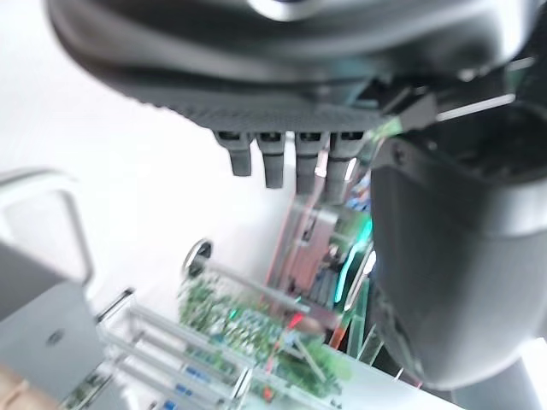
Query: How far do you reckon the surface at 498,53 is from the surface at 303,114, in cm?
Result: 3.8
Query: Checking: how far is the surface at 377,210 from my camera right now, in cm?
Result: 7.6
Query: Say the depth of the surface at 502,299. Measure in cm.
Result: 5.6
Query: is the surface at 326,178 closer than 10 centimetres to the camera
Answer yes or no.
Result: No.
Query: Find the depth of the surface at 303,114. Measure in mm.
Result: 66
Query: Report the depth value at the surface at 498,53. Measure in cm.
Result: 4.5
